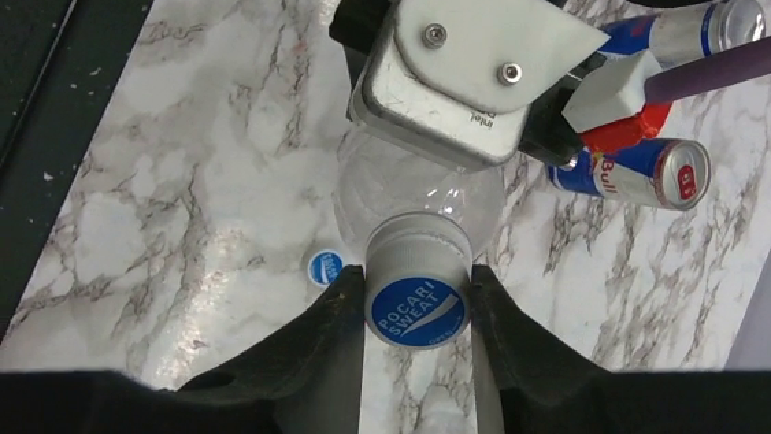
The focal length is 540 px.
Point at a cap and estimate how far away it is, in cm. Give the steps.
Position in the image: (418, 255)
Edge pixels: (419, 212), (419, 348)
Span in the image = 348 − 212 = 136 px
True span ≈ 3.7 cm
Depth = focal length × true span ÷ span in the image = 540 × 3.7 ÷ 136 = 14.7 cm
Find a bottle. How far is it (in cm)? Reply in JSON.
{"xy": [415, 217], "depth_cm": 14.8}
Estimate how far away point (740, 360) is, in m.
0.66
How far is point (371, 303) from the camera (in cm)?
12.6
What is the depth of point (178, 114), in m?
0.35
